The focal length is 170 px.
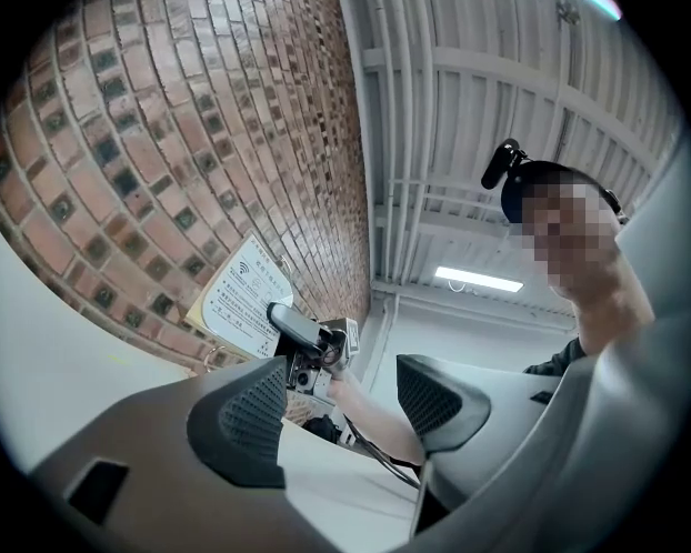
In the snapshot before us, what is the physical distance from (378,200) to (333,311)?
1.620 meters

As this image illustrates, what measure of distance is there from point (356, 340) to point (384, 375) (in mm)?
2797

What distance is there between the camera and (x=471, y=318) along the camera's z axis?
2.648 meters

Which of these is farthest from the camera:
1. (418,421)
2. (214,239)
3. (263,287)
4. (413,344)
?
(413,344)

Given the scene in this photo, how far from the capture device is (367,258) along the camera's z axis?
2109mm

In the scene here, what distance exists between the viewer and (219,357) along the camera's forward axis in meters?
0.426

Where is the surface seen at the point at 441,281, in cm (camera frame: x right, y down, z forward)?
(177.9, 9.9, 287.4)

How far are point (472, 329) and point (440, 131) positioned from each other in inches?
125.55

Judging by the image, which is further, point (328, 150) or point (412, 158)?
point (412, 158)

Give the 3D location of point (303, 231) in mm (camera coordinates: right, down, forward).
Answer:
(-187, -202, 726)

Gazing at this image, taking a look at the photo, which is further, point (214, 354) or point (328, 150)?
point (328, 150)

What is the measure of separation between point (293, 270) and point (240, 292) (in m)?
0.578

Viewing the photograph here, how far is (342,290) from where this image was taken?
56.78 inches

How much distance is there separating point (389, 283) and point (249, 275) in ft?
9.034

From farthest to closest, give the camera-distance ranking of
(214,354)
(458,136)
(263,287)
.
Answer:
(458,136) > (214,354) > (263,287)

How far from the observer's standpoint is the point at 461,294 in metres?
2.711

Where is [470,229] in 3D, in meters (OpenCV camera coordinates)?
(1.524, -0.568, 1.735)

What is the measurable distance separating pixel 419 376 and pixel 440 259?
286.6 centimetres

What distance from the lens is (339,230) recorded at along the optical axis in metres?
1.092

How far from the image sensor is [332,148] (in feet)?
2.501

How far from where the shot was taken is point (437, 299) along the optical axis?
273.7cm

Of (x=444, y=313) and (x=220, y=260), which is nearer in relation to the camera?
(x=220, y=260)

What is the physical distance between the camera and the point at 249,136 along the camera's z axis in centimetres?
34.8
